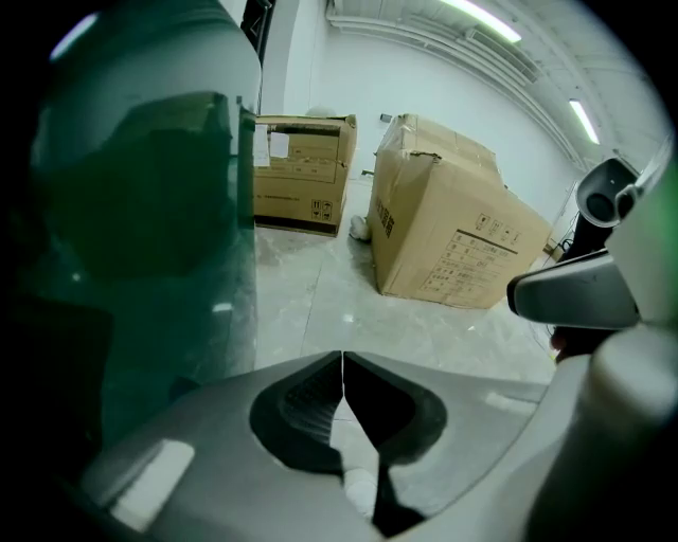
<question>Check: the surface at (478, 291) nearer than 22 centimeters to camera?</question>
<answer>No.</answer>
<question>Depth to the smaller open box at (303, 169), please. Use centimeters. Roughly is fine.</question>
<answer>59 centimeters.</answer>
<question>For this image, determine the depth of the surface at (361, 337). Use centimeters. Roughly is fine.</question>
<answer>43 centimeters.</answer>
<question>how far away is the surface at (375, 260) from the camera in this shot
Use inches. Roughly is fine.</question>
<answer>26 inches.</answer>
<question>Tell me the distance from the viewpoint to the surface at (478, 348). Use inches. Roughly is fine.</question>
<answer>17 inches.</answer>
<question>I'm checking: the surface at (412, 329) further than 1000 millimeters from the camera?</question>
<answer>No.</answer>
